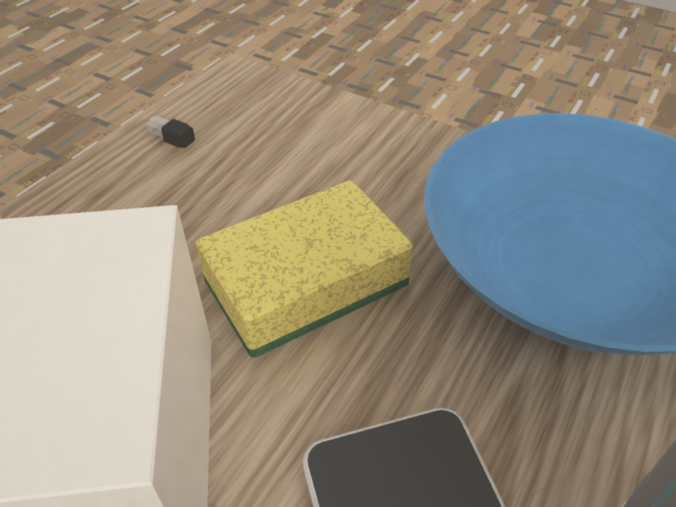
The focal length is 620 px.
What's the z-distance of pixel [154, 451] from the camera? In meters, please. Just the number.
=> 0.178
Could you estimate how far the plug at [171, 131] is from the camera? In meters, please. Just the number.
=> 0.427
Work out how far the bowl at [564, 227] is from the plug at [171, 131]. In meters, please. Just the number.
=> 0.265
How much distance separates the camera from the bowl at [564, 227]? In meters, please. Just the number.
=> 0.373
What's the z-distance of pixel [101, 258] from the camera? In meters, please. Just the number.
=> 0.230
